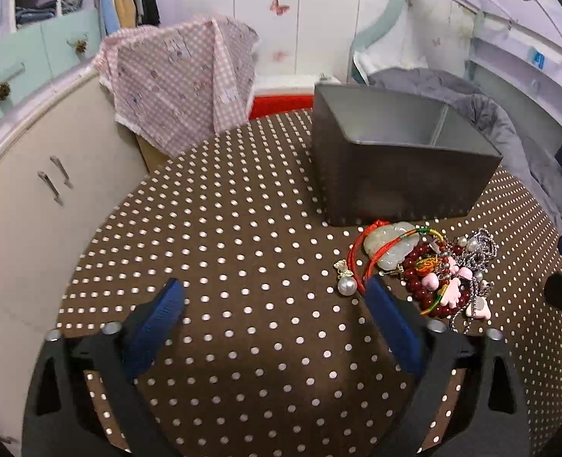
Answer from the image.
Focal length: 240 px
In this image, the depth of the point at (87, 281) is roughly 0.13 metres.
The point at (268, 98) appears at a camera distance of 1.15 metres.
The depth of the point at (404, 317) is 0.08 metres.
